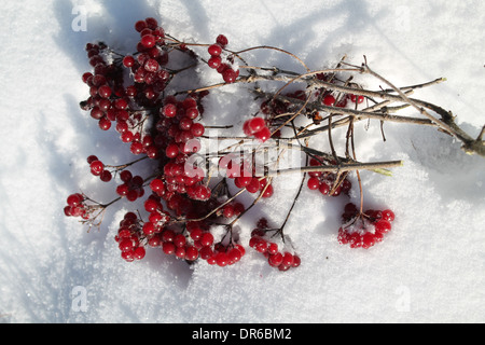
I'd like to know how much farther the cluster of red berries at (364, 226) is than the thin branch fork at (338, 167) from where the camera is.
A. 25.6 cm
B. 7.6 cm
C. 17.1 cm
D. 11.4 cm
Answer: B
At what distance from the camera does the spot at (217, 120) appear?
A. 47.3 cm
B. 85.3 cm
C. 26.2 cm
Answer: A
Depth of the spot at (398, 259) from the viewer?
A. 30.0 cm
B. 116.2 cm
C. 74.0 cm
D. 47.1 cm
Answer: D
How far back from the lens is the spot at (280, 294)?
A. 103.7 cm
B. 21.7 cm
C. 226.7 cm
D. 47.5 cm
Answer: D
Estimate the true distance between the cluster of red berries at (364, 226) and the thin branch fork at (338, 167).
A. 16.3 cm
B. 10.1 cm
Answer: B
distance the spot at (280, 294) and the spot at (398, 259)
A. 11.5 cm
B. 4.9 cm
C. 7.5 cm
Answer: A
